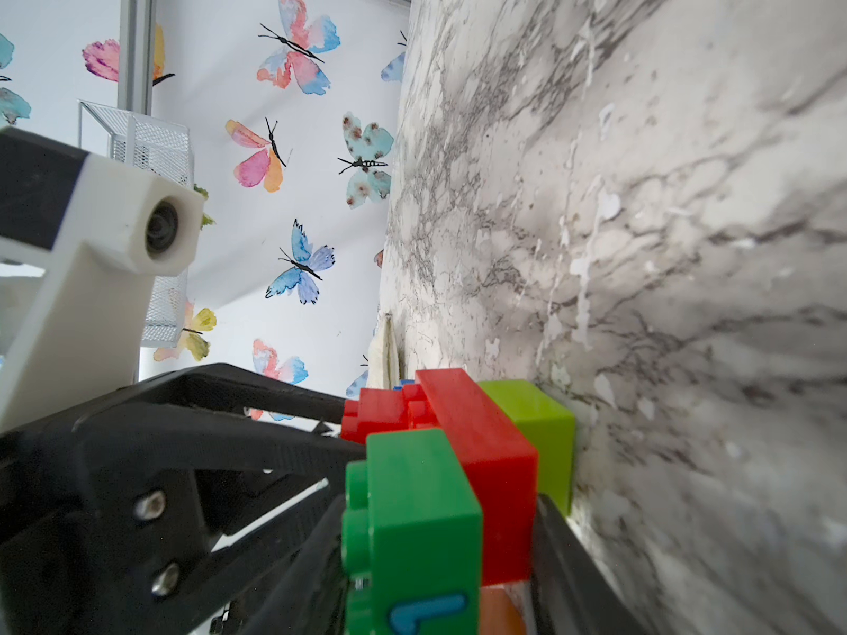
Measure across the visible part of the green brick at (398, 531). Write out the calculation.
Actual size ≈ 2.4 cm
Edge pixels: (343, 531), (481, 531)
Size in pixels = 481 − 343 = 138 px
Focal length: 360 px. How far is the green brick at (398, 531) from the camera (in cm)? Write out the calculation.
Depth = focal length × actual size / size in pixels = 360 × 2.4 / 138 = 6.3 cm
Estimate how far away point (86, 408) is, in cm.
9.9
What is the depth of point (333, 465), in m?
0.106
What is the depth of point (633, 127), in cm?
9.4
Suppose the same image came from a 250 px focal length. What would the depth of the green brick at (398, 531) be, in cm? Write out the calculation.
Depth = focal length × actual size / size in pixels = 250 × 2.4 / 138 = 4.3 cm
